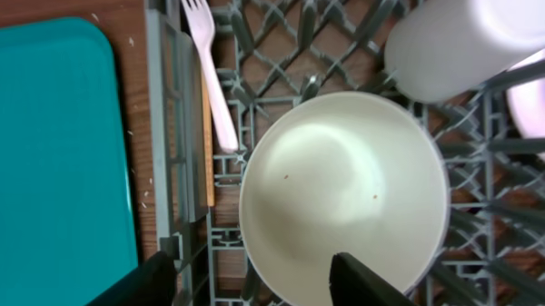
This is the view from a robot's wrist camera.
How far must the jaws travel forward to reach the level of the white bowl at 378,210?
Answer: 95 mm ahead.
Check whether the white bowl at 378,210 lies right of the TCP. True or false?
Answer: true
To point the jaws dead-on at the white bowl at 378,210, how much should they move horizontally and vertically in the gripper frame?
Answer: You'd move 85 mm right and 42 mm down.
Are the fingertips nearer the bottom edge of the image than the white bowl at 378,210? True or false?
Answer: True.
